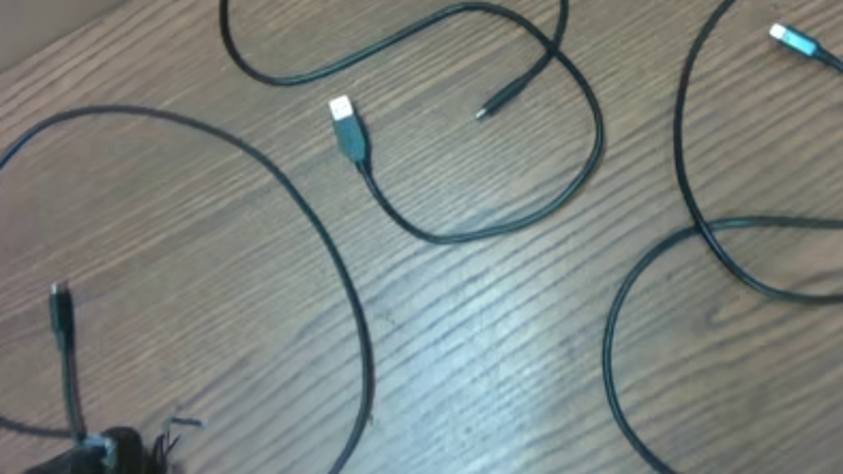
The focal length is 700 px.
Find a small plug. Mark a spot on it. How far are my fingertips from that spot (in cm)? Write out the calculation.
Where the fingertips would meet: at (509, 469), depth ≈ 9.5 cm
Small plug: at (352, 140), depth ≈ 42.4 cm
Ahead = object depth - fingertip depth = 42.4 - 9.5 = 32.9 cm
Right of the fingertips ≈ -9.6 cm
Down from the fingertips ≈ -7.9 cm
Straight-line distance = √(ahead² + right² + down²) = √(32.9² + (-9.6)² + (-7.9)²) = 35.2 cm
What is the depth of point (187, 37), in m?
0.459
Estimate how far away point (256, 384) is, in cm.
41.0
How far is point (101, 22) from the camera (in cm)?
46.7
